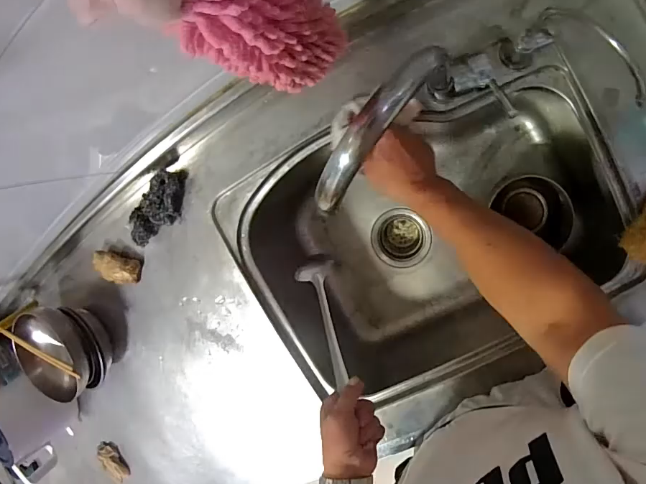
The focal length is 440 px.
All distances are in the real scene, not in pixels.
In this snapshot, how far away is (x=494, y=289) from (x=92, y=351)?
0.664 m

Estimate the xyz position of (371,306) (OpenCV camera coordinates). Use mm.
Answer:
(90, 121, 824)

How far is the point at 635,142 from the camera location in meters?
0.475

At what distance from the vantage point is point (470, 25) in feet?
1.673

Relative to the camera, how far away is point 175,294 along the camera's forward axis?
0.697m

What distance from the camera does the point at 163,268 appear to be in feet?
2.281

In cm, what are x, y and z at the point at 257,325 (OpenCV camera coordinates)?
(-10.2, 12.5, 66.7)

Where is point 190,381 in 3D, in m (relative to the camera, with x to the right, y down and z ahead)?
(-0.238, 0.236, 0.719)

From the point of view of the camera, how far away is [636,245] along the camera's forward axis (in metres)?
0.484

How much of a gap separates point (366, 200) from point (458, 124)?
21.4 cm

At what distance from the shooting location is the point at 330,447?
460 mm

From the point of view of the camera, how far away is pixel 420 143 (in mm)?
524

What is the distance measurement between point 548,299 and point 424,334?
0.495m

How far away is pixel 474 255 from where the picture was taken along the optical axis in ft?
1.312

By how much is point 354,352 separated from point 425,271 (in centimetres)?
20.9

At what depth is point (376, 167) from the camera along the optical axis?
1.663ft

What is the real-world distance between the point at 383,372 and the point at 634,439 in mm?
660

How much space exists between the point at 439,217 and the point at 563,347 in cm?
18.0
